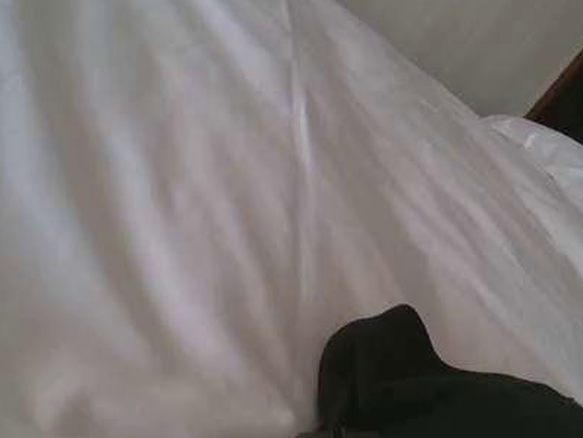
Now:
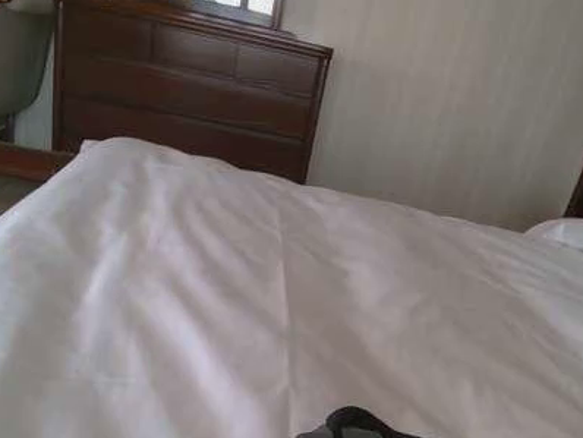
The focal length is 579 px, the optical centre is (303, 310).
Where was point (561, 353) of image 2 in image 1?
[498, 174]
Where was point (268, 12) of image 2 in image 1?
out of view
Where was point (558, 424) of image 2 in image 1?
[492, 197]
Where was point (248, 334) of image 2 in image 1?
[256, 19]
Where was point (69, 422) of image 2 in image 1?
out of view
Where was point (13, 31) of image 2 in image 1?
out of view
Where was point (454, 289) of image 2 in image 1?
[423, 99]
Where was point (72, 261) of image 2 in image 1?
out of view
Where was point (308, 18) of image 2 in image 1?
out of view
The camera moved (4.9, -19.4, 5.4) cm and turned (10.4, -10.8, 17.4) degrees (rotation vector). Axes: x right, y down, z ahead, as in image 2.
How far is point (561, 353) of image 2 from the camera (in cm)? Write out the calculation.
Match in image 1: (498, 174)
Lens distortion: small
Without the rotation = (498, 174) rotated by (-10.4, 10.8, -17.4) degrees = (580, 203)
Parallax in y = 203 - 353 = -150 px
Pixels from centre = 203 - 310 = -107 px
Depth = (focal length * move down - pixels from centre * move ahead) / parallax = (579 * (-19.4) - (-107) * 5.4) / (-150) = (-11232.6 - (-577.8)) / (-150) = -10654.8 / (-150) = 71.0 cm
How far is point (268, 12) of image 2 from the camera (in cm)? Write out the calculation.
Match in image 1: out of view, so can't triangulate
Estimated depth ~ 280.4 cm
